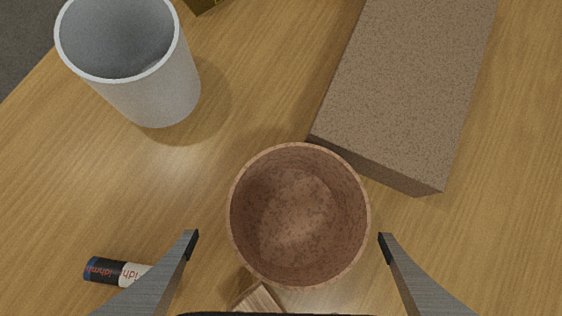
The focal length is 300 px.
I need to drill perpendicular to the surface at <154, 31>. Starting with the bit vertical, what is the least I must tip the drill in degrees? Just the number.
90
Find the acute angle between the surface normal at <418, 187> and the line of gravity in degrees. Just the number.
90
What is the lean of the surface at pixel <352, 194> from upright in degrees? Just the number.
6
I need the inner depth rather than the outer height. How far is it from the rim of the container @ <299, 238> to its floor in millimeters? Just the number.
54
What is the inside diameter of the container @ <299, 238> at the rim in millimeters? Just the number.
97
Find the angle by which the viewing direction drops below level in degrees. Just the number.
76
